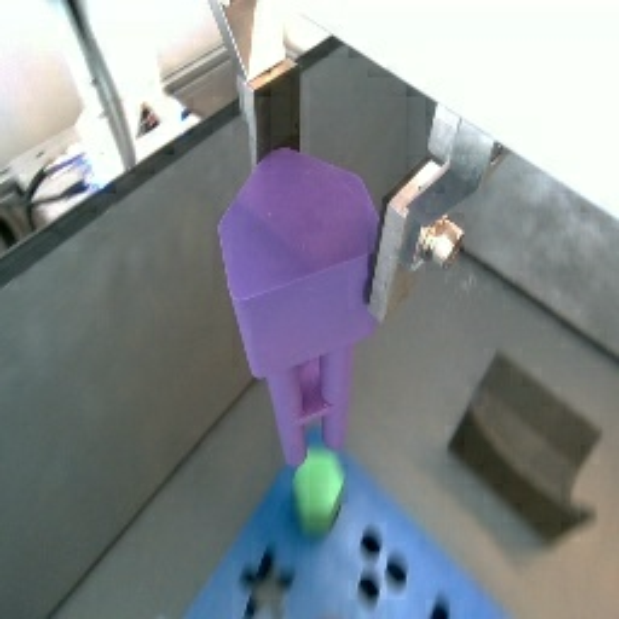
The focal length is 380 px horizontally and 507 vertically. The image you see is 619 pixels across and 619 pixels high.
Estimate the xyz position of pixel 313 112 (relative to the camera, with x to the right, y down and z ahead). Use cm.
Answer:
(1.5, -20.0, 50.4)

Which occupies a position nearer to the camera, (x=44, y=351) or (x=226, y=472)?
(x=44, y=351)

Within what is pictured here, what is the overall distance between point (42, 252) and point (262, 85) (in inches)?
11.64

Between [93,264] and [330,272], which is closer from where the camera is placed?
[330,272]

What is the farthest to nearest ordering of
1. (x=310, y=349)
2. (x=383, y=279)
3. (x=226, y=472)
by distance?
1. (x=226, y=472)
2. (x=310, y=349)
3. (x=383, y=279)

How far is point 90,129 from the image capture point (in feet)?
1.736

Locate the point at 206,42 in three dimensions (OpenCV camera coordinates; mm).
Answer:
(-228, -485, 900)

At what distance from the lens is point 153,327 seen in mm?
398

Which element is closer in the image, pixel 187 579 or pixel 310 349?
pixel 310 349

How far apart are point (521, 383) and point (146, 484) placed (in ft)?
1.400

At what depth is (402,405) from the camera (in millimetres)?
455

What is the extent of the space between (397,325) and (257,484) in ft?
0.787

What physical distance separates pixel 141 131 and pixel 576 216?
0.597 metres

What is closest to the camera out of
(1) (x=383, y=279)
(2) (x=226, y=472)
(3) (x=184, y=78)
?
(1) (x=383, y=279)

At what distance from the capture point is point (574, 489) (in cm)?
40.8

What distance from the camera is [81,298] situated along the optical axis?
1.174 ft

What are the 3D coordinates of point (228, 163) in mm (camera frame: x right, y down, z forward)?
(-86, -131, 443)

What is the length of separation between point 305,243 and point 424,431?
0.345 meters

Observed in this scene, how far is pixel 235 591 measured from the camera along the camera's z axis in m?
0.319

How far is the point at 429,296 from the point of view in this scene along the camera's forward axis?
0.534 m

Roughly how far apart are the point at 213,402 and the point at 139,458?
0.089 metres

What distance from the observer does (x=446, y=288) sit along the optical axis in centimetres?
54.0

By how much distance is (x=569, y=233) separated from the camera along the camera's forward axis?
49.9 cm
